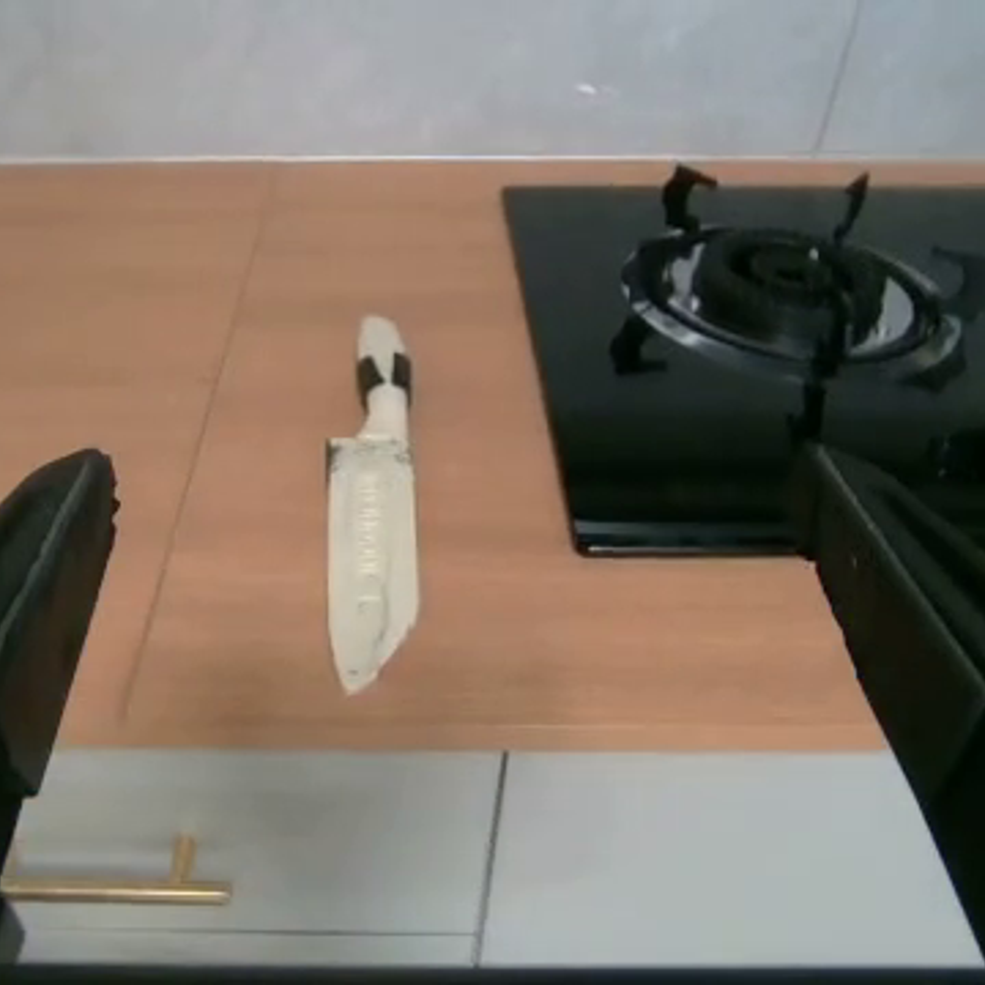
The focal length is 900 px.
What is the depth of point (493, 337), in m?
0.532
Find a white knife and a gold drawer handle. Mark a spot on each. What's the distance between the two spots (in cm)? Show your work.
White knife: at (373, 523), depth ≈ 40.9 cm
Gold drawer handle: at (179, 890), depth ≈ 43.0 cm
Difference in the image plane ≈ 20.1 cm
Depth difference = 43.0 - 40.9 = 2.1 cm
Straight-line distance = sqrt(difference in the image plane^2 + depth difference^2) = sqrt(20.1^2 + 2.1^2) = 20.2 cm
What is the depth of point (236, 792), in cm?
36.8
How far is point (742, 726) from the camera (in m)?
0.340
